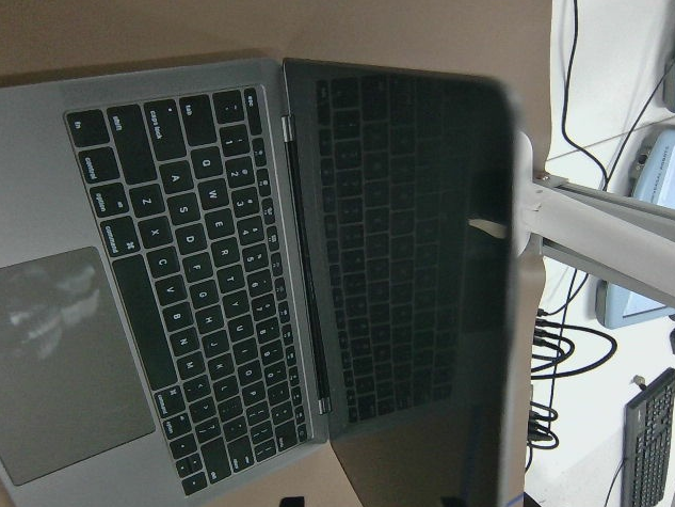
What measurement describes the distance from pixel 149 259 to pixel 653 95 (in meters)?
0.669

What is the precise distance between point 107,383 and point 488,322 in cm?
24.1

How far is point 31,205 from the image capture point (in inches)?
10.30

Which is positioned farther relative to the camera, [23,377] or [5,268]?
[23,377]

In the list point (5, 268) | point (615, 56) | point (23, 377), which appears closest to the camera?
point (5, 268)

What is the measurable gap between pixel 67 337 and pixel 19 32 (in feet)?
0.545

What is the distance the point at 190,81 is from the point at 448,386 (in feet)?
0.712

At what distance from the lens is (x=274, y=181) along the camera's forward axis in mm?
324

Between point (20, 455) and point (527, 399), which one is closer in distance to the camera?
point (20, 455)

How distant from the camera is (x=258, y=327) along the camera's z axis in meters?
0.352

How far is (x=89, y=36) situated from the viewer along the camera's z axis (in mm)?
249

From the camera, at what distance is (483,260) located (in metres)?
0.200

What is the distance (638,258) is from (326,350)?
22.0 centimetres

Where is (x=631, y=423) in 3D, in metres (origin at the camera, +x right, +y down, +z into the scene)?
(0.571, 0.329, 0.954)

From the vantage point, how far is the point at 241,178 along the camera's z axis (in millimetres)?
312

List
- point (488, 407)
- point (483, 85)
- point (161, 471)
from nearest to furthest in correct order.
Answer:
point (483, 85), point (488, 407), point (161, 471)

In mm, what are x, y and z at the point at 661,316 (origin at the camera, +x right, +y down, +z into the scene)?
(536, 104, 814)

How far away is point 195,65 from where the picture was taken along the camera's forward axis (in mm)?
277

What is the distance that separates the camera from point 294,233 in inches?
13.48

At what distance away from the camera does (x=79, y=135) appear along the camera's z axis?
0.859 ft

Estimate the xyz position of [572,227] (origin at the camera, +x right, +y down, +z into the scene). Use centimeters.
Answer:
(16.4, -1.8, 34.7)

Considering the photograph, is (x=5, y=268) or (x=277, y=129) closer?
(x=5, y=268)

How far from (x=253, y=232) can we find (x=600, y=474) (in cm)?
99.1
